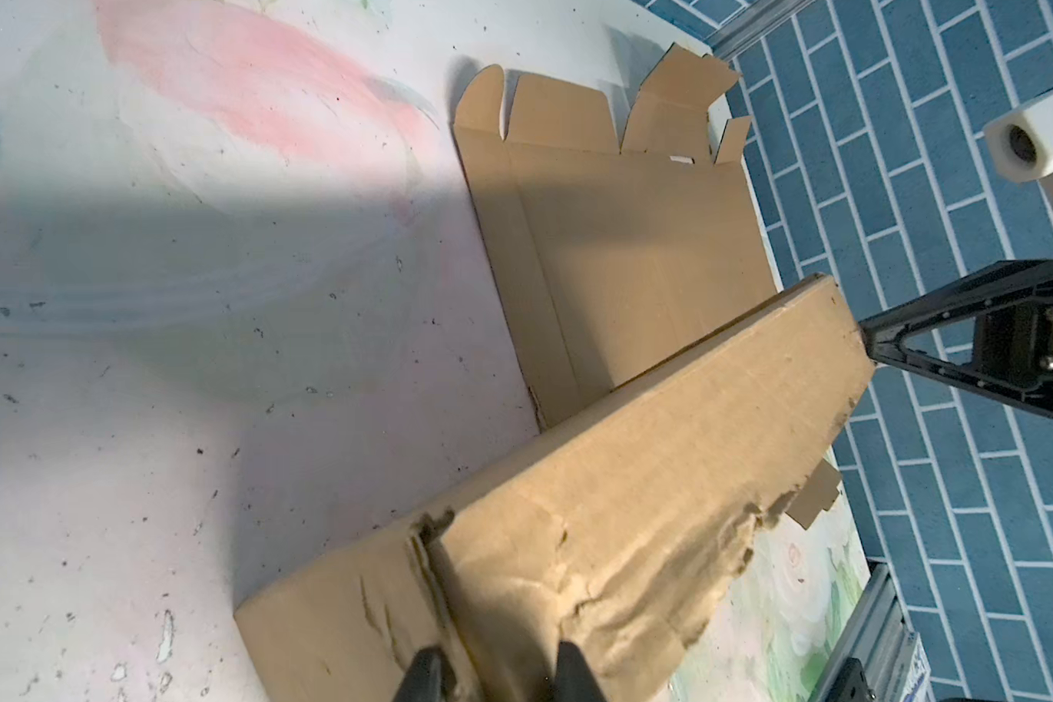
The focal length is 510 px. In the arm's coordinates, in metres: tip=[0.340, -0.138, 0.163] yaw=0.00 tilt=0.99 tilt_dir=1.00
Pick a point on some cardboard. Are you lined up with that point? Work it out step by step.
Cardboard: at (590, 542)
Where the gripper would land if it went straight down: (485, 668)
Error right in the image: about 0.026 m
Error up in the image: about 0.020 m
Image right, in the arm's axes = (cos(yaw), sin(yaw)) = (cos(0.00), sin(0.00)) = (1.000, 0.000)
Image up, in the arm's axes = (-sin(yaw), cos(yaw)) = (0.000, 1.000)
Move = error right * image right + error up * image up = 0.026 * (1.000, 0.000) + 0.020 * (0.000, 1.000) = (0.026, 0.020) m
Goal = tip + move = (0.340, -0.138) + (0.026, 0.020) = (0.366, -0.118) m
Length of the move = sqrt(0.026^2 + 0.020^2) = 0.033 m
Lined up (within 0.02 m)? 0.033 >= 0.02, so no
